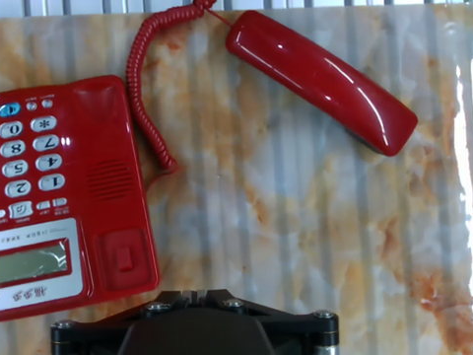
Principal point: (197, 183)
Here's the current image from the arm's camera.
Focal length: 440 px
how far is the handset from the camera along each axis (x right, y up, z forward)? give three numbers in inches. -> (4.4, 3.7, 15.8)
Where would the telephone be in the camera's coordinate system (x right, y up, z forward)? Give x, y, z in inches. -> (-5.0, -0.3, 15.8)
